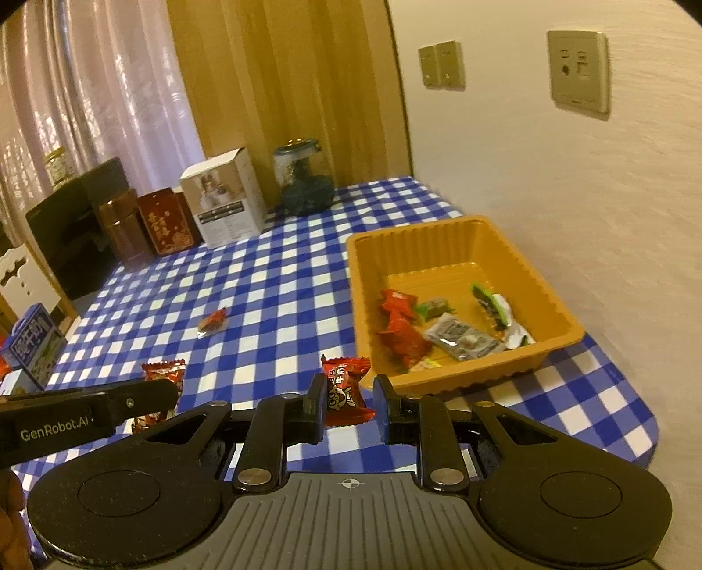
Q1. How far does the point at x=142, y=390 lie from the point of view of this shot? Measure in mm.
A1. It's about 134 millimeters away.

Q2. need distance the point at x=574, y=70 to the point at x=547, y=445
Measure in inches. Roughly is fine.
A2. About 14 inches.

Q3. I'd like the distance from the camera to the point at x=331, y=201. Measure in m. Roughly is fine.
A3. It's 0.71 meters away.

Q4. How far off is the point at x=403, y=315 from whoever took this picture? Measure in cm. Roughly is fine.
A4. Estimated at 38 centimeters.

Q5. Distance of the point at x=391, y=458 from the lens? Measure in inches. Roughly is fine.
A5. 10 inches.

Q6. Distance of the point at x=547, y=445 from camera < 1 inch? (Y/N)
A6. N

